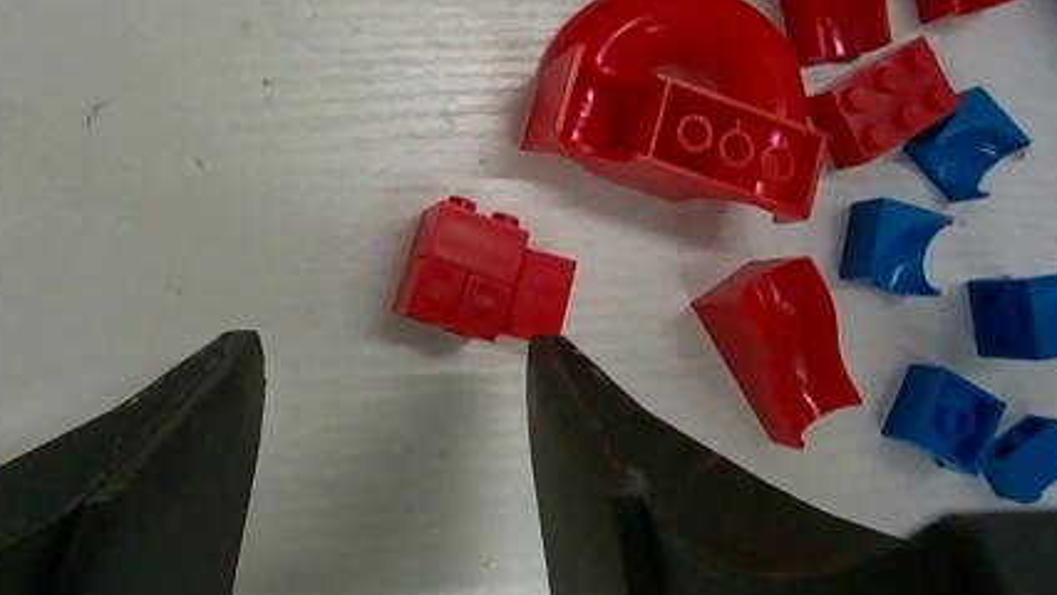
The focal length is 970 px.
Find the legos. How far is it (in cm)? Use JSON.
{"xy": [887, 97], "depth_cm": 18.2}
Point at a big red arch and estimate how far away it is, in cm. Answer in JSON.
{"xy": [676, 88], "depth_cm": 16.2}
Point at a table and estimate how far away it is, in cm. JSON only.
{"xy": [21, 13], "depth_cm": 16.1}
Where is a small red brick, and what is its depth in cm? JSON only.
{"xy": [487, 268], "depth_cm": 16.1}
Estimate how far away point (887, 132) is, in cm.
17.9
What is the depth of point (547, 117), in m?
0.164
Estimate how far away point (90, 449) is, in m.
0.096
